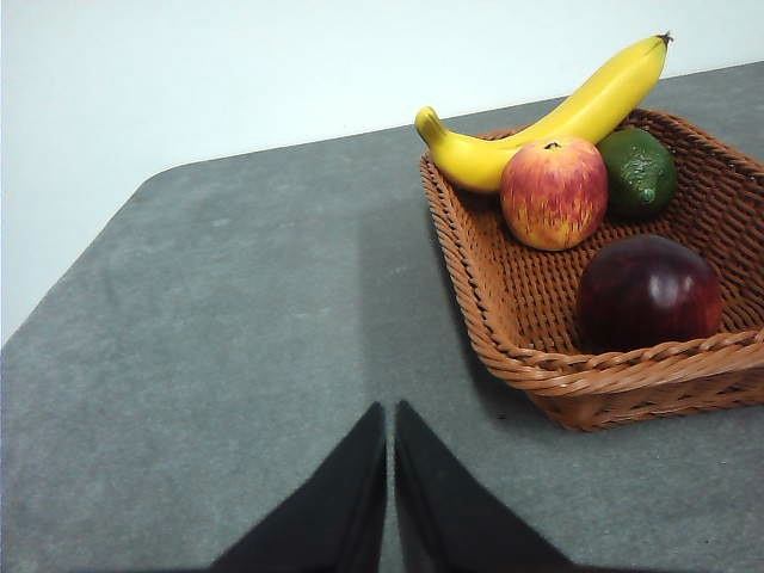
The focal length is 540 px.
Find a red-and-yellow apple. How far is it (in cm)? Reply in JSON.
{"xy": [554, 192], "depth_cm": 34.0}
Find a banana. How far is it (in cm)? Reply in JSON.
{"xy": [561, 114], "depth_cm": 40.6}
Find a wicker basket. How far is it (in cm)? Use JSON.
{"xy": [621, 376], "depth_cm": 20.4}
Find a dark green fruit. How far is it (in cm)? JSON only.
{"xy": [638, 171], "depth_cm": 36.0}
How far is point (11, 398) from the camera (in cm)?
35.3
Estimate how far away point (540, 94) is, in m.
0.717
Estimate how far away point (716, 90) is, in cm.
63.9
